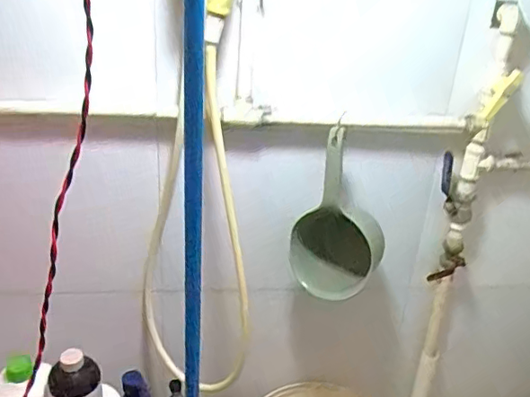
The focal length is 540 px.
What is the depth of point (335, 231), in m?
0.780
